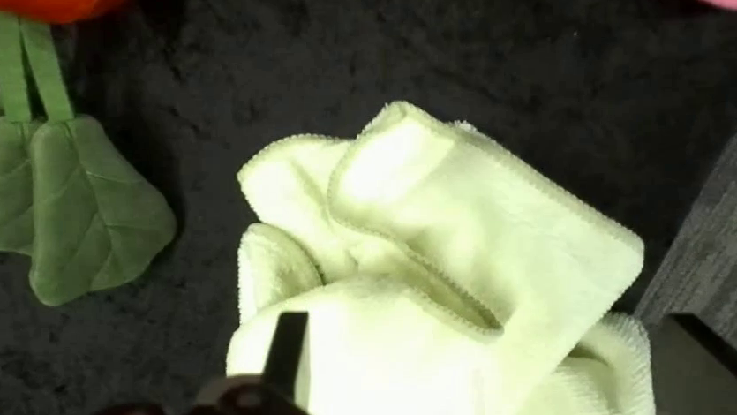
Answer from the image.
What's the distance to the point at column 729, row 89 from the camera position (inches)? 10.4 in
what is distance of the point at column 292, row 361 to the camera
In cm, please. 12.8 cm
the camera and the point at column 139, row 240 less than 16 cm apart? no
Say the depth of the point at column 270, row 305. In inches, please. 10.4 in
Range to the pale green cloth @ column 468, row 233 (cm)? 25.7 cm
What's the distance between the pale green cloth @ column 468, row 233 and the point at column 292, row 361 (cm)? 14.2 cm
